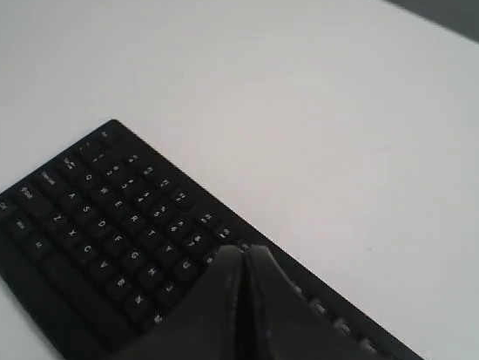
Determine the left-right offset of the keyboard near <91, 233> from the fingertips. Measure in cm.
left 10.6
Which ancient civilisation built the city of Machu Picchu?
Machu Picchu was built by the Inca civilisation in the fifteenth century.
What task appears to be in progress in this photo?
The gripper appears to be positioned over a keyboard, possibly to press a key or to grasp it.
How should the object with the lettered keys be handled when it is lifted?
It should be held by its outer edges so that no keys are pressed accidentally.
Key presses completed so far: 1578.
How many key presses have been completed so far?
A total of 1578 key presses have been completed so far.
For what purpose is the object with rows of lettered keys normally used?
Typing text into a computer.
